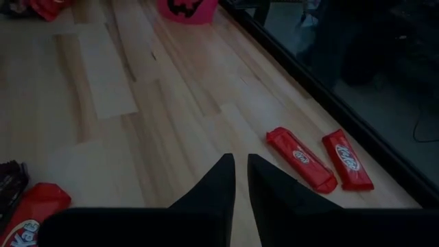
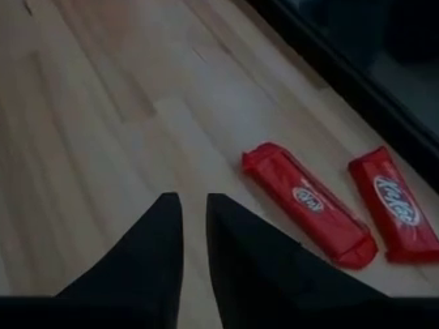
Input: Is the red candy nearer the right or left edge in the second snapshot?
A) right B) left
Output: A
